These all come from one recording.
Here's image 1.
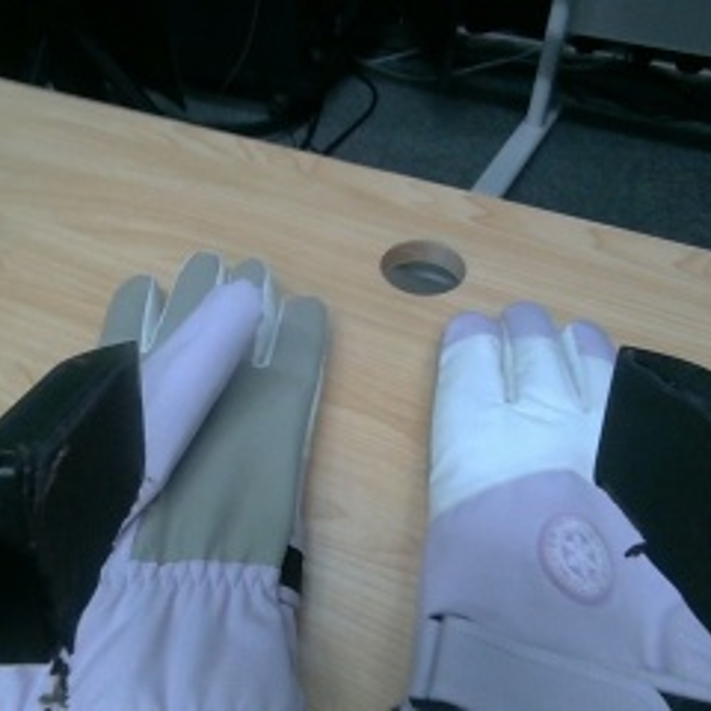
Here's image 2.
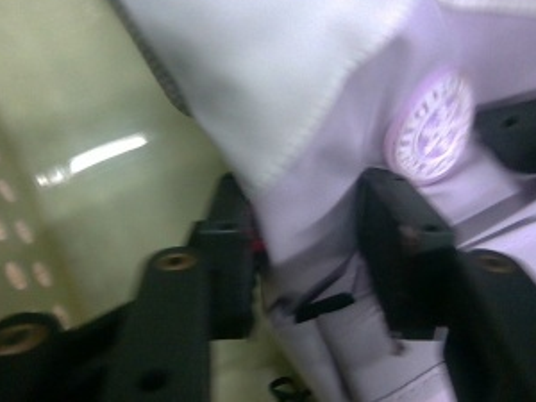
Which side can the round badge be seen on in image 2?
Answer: right
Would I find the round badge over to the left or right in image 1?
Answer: right
